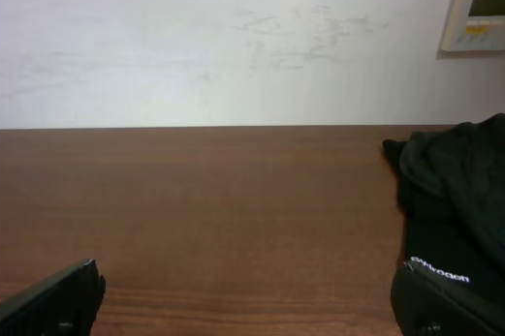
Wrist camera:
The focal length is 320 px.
### From the jaws, how far left or right is the black garment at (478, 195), in m?
0.278 m to the right

### How far should the end effector advance along its axis to be level with the black garment, in m?
0.255 m

